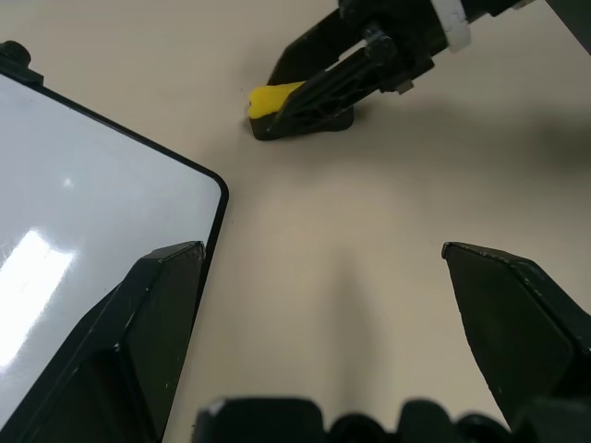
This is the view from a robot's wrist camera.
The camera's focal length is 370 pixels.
**Question:** Of the two, the surface at column 312, row 149 and the surface at column 40, row 85, which is closest to the camera?
**Answer:** Should be the surface at column 40, row 85.

**Question:** How far into the scene is the surface at column 199, row 173, counting from the camera?
**Answer:** About 203 millimeters.

**Question:** Camera-to-surface at column 352, row 62 range?
**Answer:** About 176 millimeters from the camera.

**Question:** How much is the distance from the surface at column 312, row 149 to the surface at column 352, row 62?
**Answer:** approx 64 millimeters

**Question:** Estimate the camera's range to the surface at column 164, row 409.
**Answer:** About 72 millimeters.

**Question:** Tell me: the surface at column 120, row 182 or the surface at column 564, row 297, which is nearer the camera?
**Answer:** The surface at column 564, row 297, it seems.

